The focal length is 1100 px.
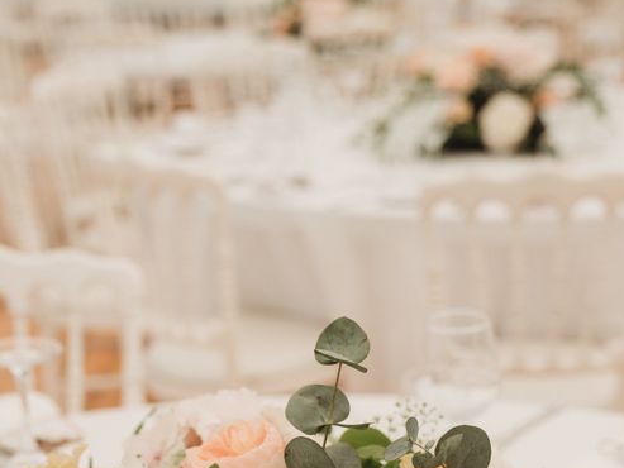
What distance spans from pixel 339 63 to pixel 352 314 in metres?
1.10

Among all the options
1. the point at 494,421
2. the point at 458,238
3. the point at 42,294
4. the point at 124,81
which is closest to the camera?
the point at 494,421

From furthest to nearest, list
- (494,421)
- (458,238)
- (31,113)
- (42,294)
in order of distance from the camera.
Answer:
(31,113), (42,294), (458,238), (494,421)

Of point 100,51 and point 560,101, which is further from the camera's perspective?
point 100,51

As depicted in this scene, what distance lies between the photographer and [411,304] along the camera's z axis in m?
2.76

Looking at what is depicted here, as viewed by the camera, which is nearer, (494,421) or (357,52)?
(494,421)

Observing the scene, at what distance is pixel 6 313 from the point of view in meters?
4.55

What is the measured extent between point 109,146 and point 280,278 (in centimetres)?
130

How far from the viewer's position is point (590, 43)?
7384 millimetres

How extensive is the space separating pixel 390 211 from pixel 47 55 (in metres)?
7.01

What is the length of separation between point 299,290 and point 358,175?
1.18 feet

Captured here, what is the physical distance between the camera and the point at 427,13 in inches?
271

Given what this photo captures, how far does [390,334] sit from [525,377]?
434 millimetres

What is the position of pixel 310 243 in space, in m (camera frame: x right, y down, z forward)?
(0.00, 0.02, 2.84)

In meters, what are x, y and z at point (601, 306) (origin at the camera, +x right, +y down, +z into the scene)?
(0.69, 0.17, 2.66)

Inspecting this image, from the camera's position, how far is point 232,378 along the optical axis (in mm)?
2666

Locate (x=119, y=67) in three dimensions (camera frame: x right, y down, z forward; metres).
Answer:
(-0.97, -0.84, 5.50)

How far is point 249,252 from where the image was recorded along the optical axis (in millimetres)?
3006

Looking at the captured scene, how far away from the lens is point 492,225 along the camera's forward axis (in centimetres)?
260

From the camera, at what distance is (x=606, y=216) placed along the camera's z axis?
7.65 ft

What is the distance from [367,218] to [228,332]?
44 cm

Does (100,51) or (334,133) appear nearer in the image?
(334,133)

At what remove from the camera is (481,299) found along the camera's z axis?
2.41m
